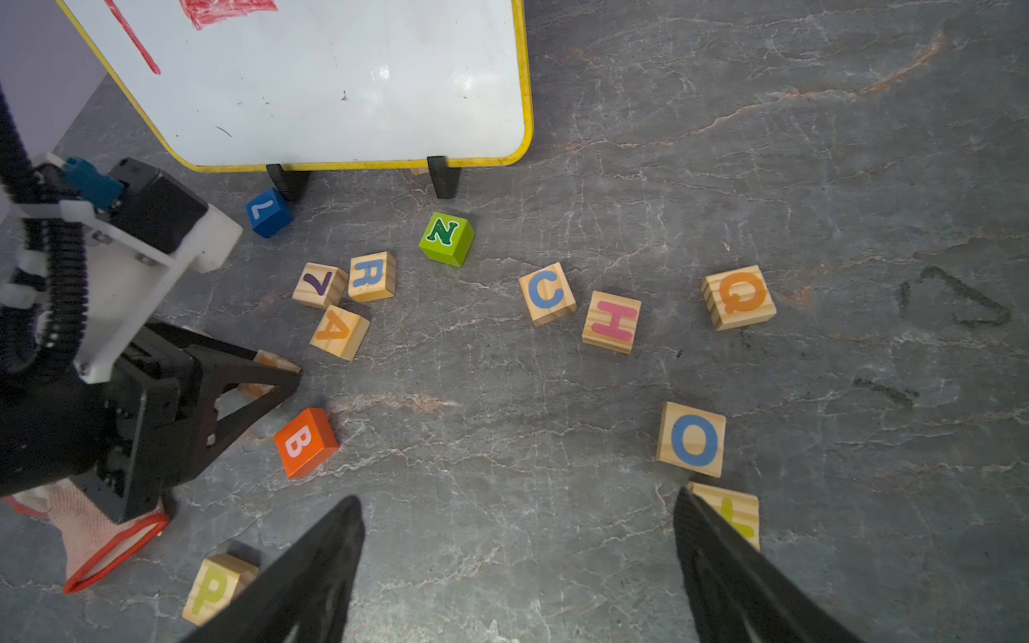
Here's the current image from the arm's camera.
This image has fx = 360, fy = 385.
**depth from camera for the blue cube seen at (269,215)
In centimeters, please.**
Approximately 30.4 cm.

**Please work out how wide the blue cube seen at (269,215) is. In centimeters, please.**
It measures about 3.4 cm.

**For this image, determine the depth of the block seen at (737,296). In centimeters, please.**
I'd estimate 21.0 cm.

